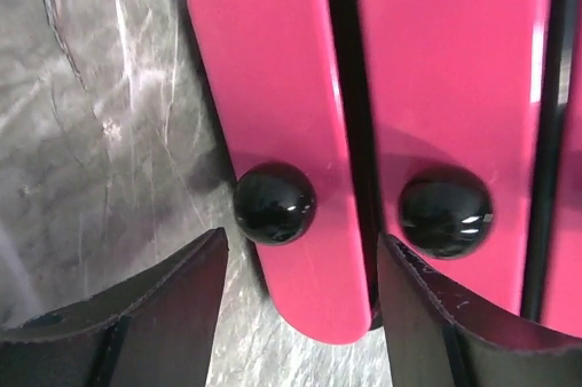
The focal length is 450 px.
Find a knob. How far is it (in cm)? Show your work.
Position in the image: (273, 196)
Opposite edges: (234, 204), (315, 204)
Size in the image = 315 - 234 = 81 px
Actual size ≈ 2.8 cm
Distance from the camera = focal length · actual size / size in the image = 450 · 2.8 / 81 = 15.6 cm
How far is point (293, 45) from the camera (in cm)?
14.1
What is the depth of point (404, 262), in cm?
11.3
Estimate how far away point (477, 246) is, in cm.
13.9
